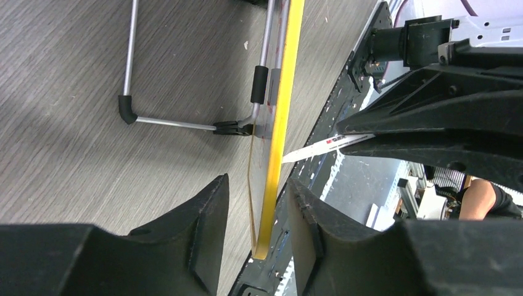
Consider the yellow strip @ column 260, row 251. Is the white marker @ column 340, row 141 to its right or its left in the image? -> right
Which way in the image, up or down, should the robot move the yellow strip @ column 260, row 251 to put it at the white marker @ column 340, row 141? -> up
